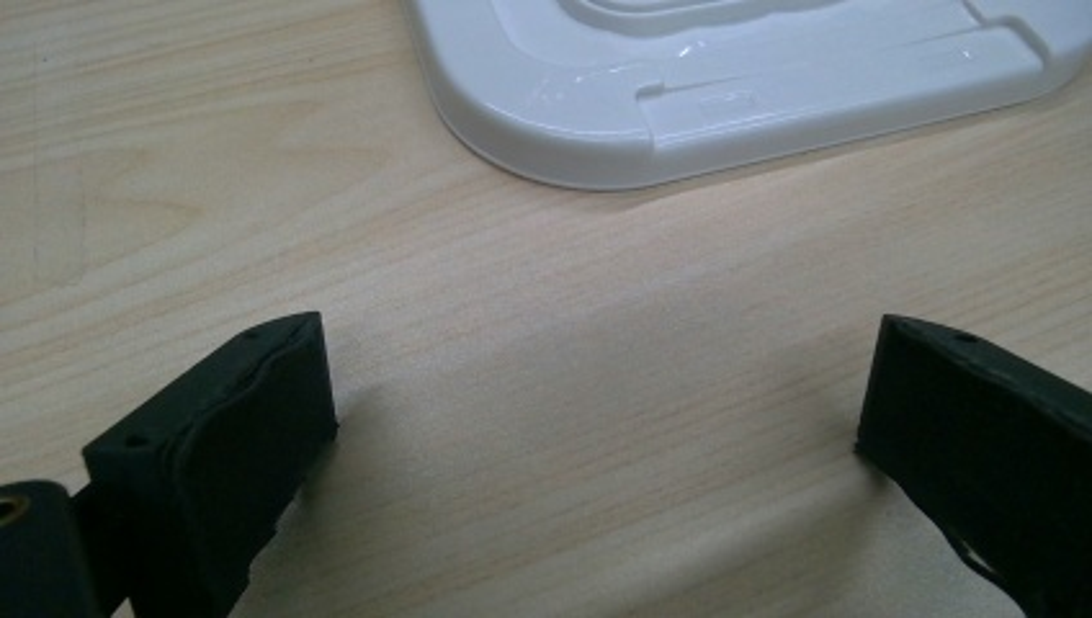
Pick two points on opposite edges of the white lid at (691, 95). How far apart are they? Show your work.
True size ≈ 14.1 cm
Opposite edges: (433, 95), (1041, 95)
Size in the image = 1041 - 433 = 608 px
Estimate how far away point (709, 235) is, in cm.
11.6
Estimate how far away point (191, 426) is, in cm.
6.1
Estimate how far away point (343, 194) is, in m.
0.122
